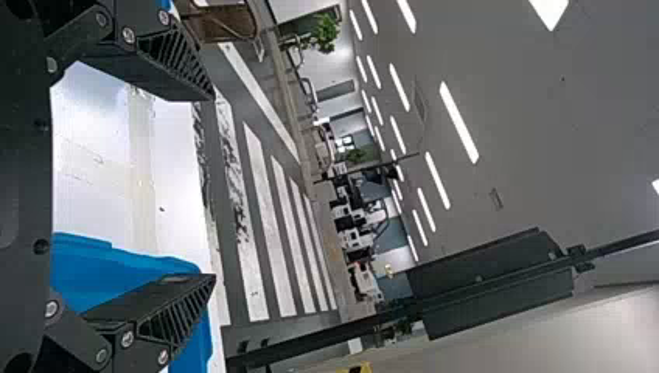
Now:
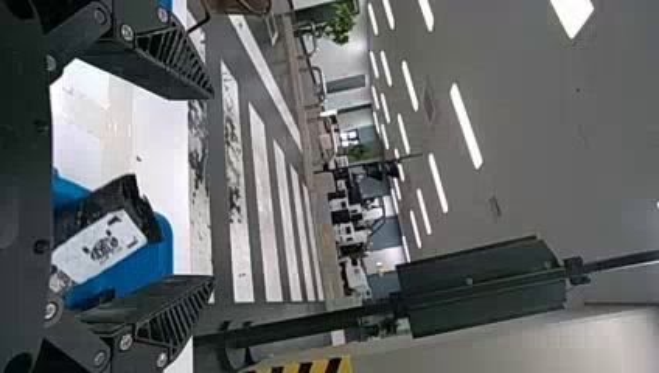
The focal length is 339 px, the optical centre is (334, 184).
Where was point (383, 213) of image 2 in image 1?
[386, 215]
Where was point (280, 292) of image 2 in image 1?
[293, 306]
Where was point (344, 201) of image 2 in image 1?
[346, 207]
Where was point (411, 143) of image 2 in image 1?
[406, 143]
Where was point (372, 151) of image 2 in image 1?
[368, 154]
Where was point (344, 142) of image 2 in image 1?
[340, 148]
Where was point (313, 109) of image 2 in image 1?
[306, 120]
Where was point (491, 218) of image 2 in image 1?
[493, 210]
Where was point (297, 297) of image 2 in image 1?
[310, 309]
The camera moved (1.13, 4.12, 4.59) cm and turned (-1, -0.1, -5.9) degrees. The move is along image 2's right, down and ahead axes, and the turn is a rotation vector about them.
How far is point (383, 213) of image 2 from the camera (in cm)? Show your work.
Same point in image 1: (386, 215)
Lens distortion: small
Without the rotation = (386, 215) rotated by (1, 0.1, 5.9) degrees = (383, 214)
Disparity in y = 214 - 213 = 1 px, too small to triangulate
Estimated depth ≈ 853.1 cm
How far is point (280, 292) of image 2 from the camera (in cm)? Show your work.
Same point in image 1: (293, 306)
Lens distortion: small
Without the rotation = (293, 306) rotated by (1, 0.1, 5.9) degrees = (282, 295)
Disparity in y = 295 - 292 = 3 px, too small to triangulate
Estimated depth ≈ 368.7 cm
